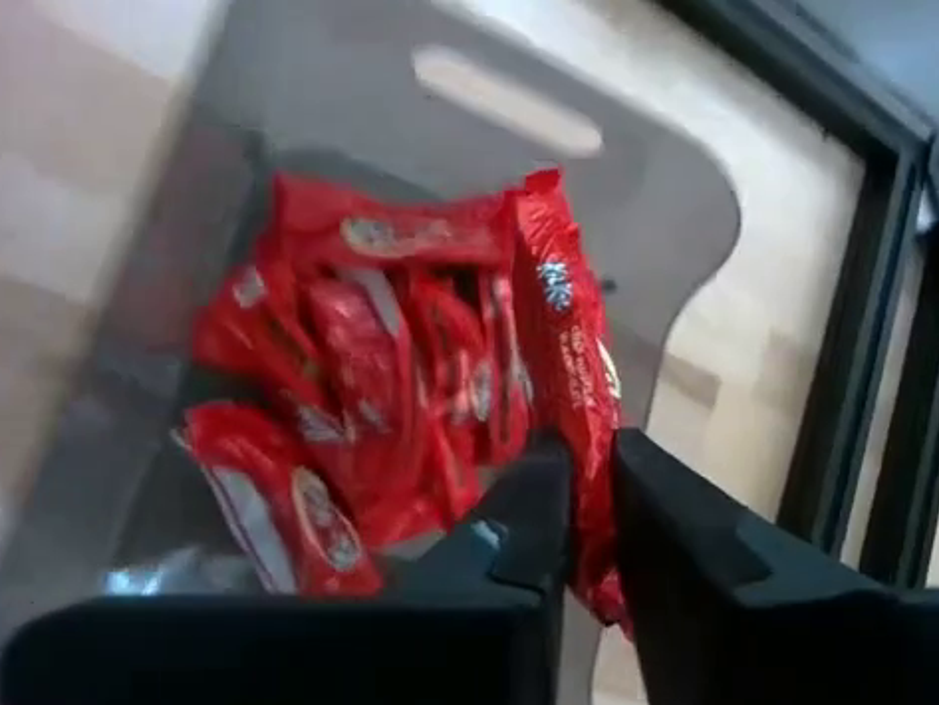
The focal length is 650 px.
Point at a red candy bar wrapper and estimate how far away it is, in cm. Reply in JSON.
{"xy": [578, 378], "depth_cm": 10.7}
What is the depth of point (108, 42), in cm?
19.8
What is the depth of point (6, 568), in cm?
17.5
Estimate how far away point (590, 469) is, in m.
0.099
